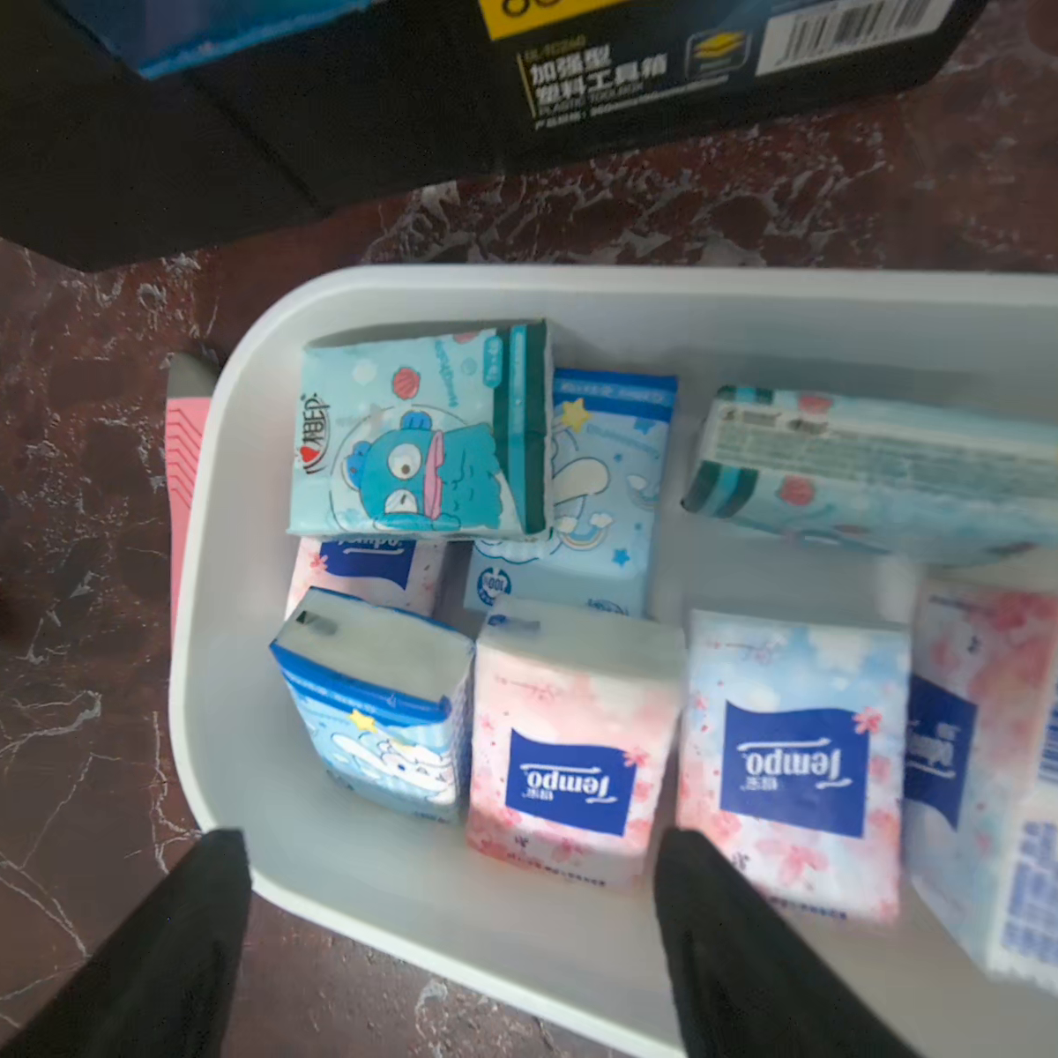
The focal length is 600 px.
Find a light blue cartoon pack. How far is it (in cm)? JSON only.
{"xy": [424, 416], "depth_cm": 16.0}
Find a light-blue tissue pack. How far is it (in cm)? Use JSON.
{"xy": [942, 487], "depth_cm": 12.7}
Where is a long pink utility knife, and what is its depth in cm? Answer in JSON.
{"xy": [189, 372], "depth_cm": 24.1}
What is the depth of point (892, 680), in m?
0.15
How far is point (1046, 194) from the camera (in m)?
0.17
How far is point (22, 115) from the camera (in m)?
0.16
